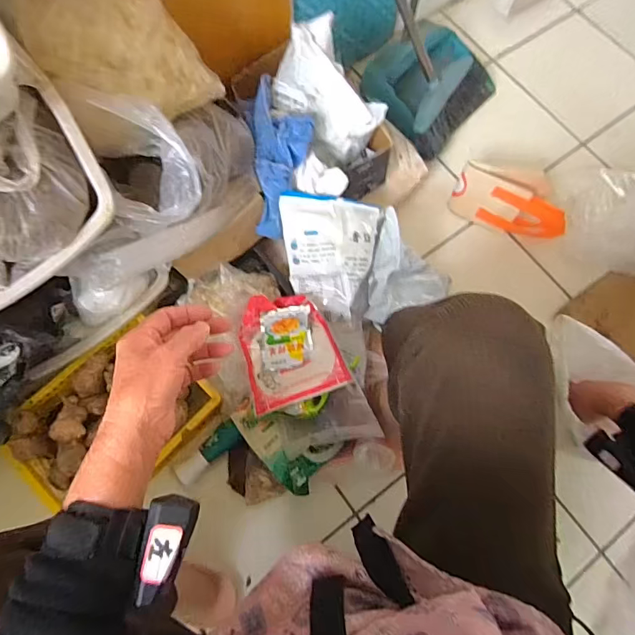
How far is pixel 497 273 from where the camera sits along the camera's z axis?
38.95 inches

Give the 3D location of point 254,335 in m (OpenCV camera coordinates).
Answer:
(-0.110, 0.031, 0.784)

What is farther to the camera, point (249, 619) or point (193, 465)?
point (193, 465)

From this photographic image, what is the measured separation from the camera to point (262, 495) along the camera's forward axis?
2.403 feet

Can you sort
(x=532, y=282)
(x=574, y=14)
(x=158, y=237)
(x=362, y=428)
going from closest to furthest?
(x=158, y=237), (x=362, y=428), (x=532, y=282), (x=574, y=14)

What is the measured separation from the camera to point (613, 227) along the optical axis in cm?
83.5

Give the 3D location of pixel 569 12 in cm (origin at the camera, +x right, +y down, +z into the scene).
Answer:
(64.7, -78.1, 114.5)

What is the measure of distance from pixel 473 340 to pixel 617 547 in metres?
0.63

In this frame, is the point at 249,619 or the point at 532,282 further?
the point at 532,282

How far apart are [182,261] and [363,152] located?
0.40 m

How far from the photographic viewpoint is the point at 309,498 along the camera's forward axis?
2.635 feet

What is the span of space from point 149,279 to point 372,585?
58.5 cm

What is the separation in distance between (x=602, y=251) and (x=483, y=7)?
29.21 inches

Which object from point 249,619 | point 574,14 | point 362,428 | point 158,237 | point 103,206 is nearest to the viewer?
point 249,619

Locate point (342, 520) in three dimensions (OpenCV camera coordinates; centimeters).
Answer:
(4.3, 35.5, 78.0)

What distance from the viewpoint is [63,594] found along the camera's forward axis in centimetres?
27.7

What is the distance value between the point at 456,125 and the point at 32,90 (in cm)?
83.5

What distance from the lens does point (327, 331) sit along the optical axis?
772 mm

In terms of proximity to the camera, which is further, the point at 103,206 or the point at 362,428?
the point at 362,428

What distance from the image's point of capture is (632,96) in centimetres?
108.2

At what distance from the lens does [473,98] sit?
1022 millimetres

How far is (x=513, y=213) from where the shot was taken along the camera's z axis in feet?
3.01

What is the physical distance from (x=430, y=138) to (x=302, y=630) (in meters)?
0.89
